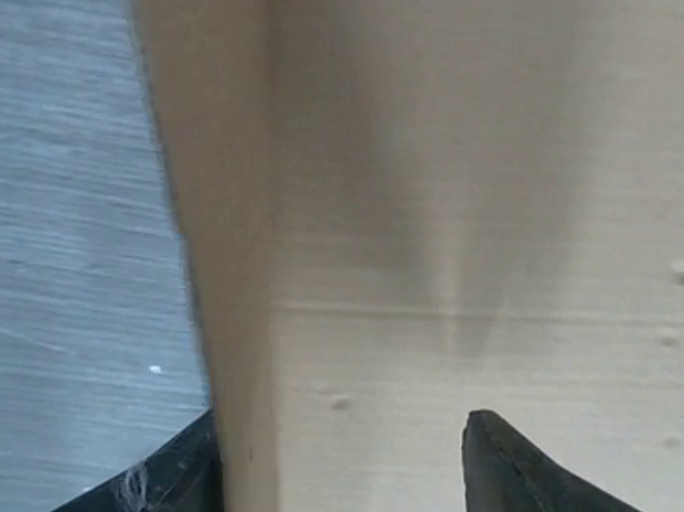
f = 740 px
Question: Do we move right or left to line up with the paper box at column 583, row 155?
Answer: Right!

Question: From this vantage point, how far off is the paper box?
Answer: Maybe 6.1 in.

